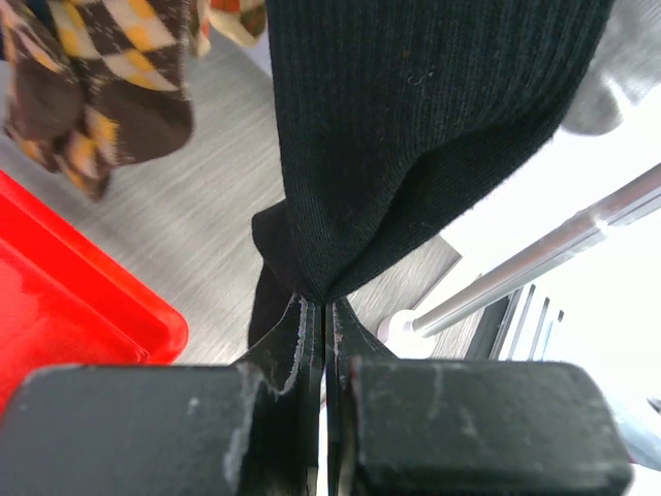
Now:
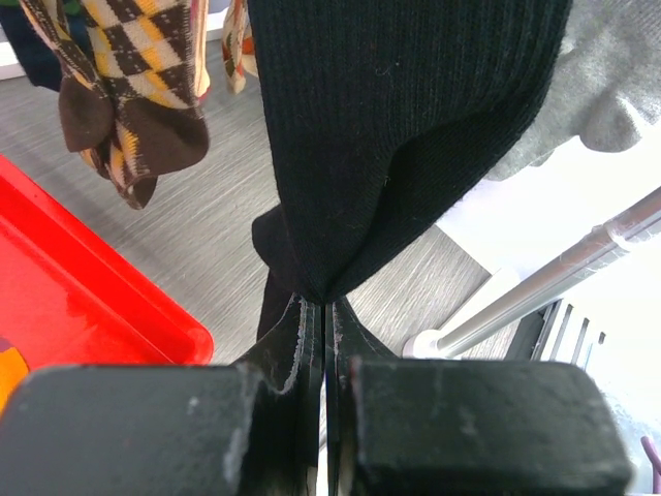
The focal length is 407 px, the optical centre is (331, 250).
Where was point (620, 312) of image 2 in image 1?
[578, 291]
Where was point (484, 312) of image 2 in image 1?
[462, 294]
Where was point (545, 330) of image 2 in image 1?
[510, 309]
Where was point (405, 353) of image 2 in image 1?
[383, 338]
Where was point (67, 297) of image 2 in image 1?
[22, 280]
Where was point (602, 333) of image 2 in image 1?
[561, 311]
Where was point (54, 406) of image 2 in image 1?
on the gripper
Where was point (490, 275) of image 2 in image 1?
[460, 256]
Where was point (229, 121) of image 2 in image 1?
[197, 90]
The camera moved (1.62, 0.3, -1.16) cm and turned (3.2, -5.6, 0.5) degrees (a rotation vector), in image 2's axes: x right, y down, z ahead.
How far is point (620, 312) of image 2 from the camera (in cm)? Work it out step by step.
Same point in image 1: (578, 291)
Lens distortion: small
Without the rotation = (578, 291) rotated by (-3.2, 5.6, -0.5) degrees = (639, 315)
Disparity in x = 639 - 620 = 19 px
Pixels from centre = 639 - 331 = 308 px
Depth = (focal length · move right - pixels from centre · move ahead) / disparity = (407 · 1.62 - 308 · (-1.16)) / 19 = (659.34 - (-357.28)) / 19 = 1016.62 / 19 = 53.5 cm
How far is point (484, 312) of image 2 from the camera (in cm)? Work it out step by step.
Same point in image 1: (462, 294)
Lens distortion: small
Without the rotation = (462, 294) rotated by (-3.2, 5.6, -0.5) degrees = (509, 318)
Disparity in x = 509 - 484 = 25 px
Pixels from centre = 509 - 331 = 178 px
Depth = (focal length · move right - pixels from centre · move ahead) / disparity = (407 · 1.62 - 178 · (-1.16)) / 25 = (659.34 - (-206.48)) / 25 = 865.82 / 25 = 34.6 cm
